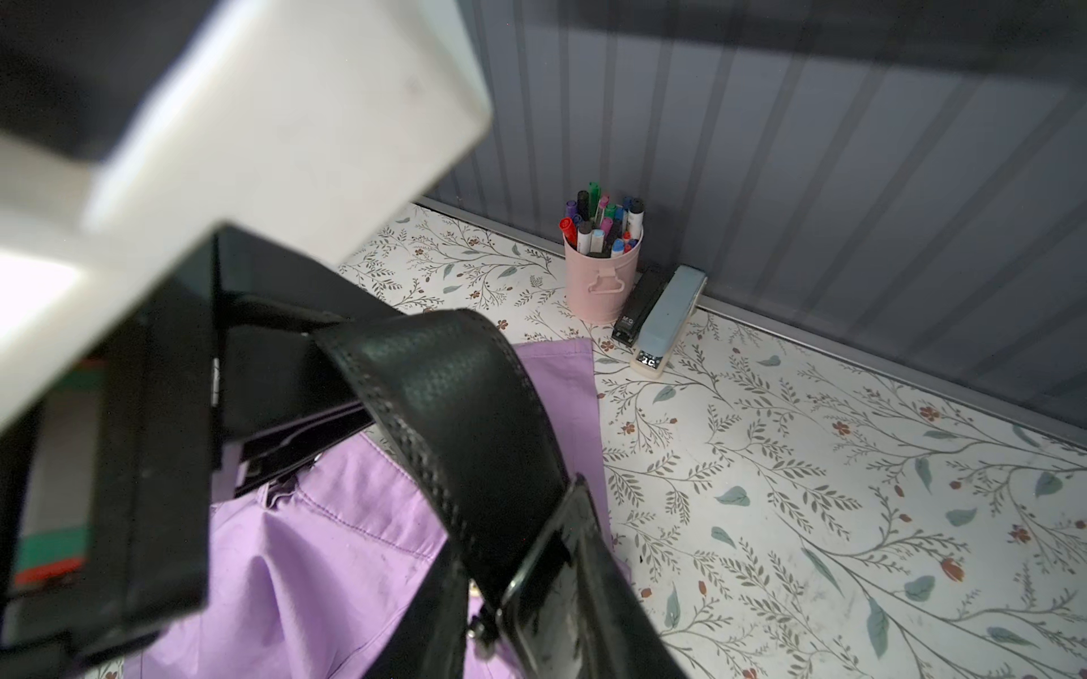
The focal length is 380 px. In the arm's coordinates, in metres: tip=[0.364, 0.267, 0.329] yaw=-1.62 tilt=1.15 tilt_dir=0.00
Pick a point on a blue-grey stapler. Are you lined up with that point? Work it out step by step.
Blue-grey stapler: pixel (666, 321)
Going straight down, the gripper lands at: (529, 549)
Offset right in the image ≈ 0.132 m
Offset up in the image ≈ 0.263 m
Image right, in the arm's axes = (cos(yaw), sin(yaw)) = (cos(-1.62), sin(-1.62)) = (-0.049, -0.999)
Image up, in the arm's axes = (-sin(yaw), cos(yaw)) = (0.999, -0.049)
Move = offset right × image right + offset up × image up = 0.132 × (-0.049, -0.999) + 0.263 × (0.999, -0.049) = (0.256, -0.145) m
New position = tip + move = (0.364, 0.267) + (0.256, -0.145) = (0.620, 0.122) m
Length of the move = √(0.256² + (-0.145)²) = 0.294 m
Lined up (within 0.02 m)? 0.294 ≥ 0.02, so no
